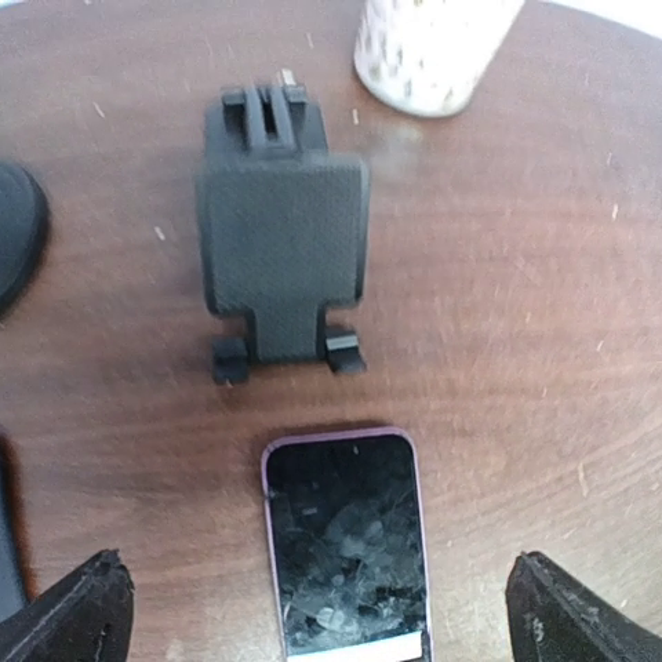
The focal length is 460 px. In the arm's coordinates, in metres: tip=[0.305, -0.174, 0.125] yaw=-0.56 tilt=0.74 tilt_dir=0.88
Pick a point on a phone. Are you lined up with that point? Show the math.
Phone: at (341, 490)
Spot straight below the gripper: (291, 537)
Offset right in the picture ≈ 0.023 m
Offset up in the picture ≈ 0.022 m
Picture right, in the arm's axes = (cos(yaw), sin(yaw)) = (cos(-0.56), sin(-0.56)) = (0.847, -0.531)
Picture up, in the arm's axes = (-sin(yaw), cos(yaw)) = (0.531, 0.847)
Move = offset right · picture right + offset up · picture up = 0.023 · (0.847, -0.531) + 0.022 · (0.531, 0.847) = (0.031, 0.006) m
New position = tip + move = (0.305, -0.174) + (0.031, 0.006) = (0.336, -0.168) m
Distance to move = √(0.031² + 0.006²) = 0.032 m
Lined up (within 0.02 m)? 0.032 ≥ 0.02, so no
